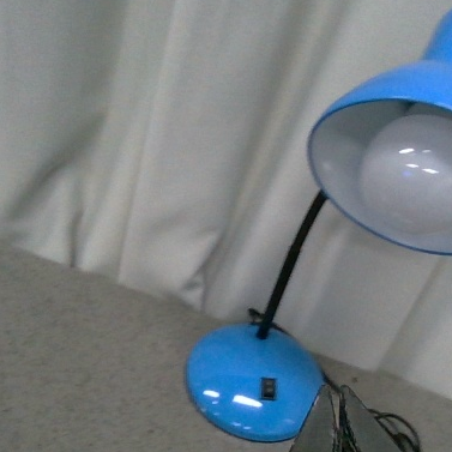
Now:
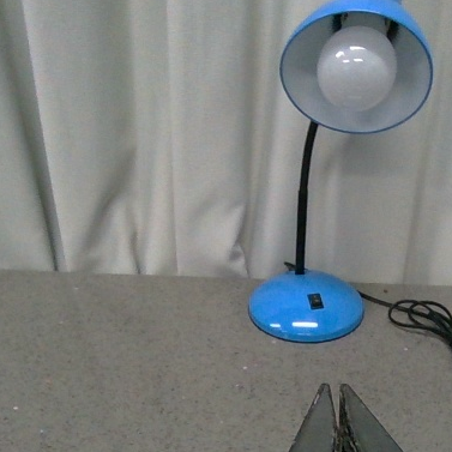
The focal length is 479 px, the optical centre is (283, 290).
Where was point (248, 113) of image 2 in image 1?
[257, 128]
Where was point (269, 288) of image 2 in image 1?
[220, 342]
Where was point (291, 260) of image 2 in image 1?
[259, 310]
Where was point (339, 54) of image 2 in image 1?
[405, 151]
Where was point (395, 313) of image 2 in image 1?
hidden
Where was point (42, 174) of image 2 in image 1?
out of view
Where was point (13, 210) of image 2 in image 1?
out of view
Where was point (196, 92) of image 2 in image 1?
[194, 83]
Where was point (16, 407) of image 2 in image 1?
out of view
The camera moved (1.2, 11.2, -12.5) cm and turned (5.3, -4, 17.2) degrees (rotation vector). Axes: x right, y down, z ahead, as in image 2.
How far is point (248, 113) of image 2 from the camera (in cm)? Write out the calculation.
Same point in image 1: (257, 128)
Lens distortion: small
Corrected for the turn = (257, 128) rotated by (-5.3, 4, -17.2) degrees = (251, 185)
Disparity in y = 185 − 113 = 72 px
Pixels from centre = 185 − 290 = -105 px
Depth = (focal length × move down − pixels from centre × move ahead) / disparity = (479 × 11.2 − (-105) × (-12.5)) / 72 = (5364.8 − 1312.5) / 72 = 4052.3 / 72 = 56.3 cm
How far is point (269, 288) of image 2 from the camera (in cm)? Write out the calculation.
Same point in image 1: (220, 342)
Lens distortion: small
Corrected for the turn = (220, 342) rotated by (-5.3, 4, -17.2) degrees = (278, 398)
Disparity in y = 398 − 288 = 110 px
Pixels from centre = 398 − 290 = 108 px
Depth = (focal length × move down − pixels from centre × move ahead) / disparity = (479 × 11.2 − 108 × (-12.5)) / 110 = (5364.8 − (-1350)) / 110 = 6714.8 / 110 = 61.0 cm
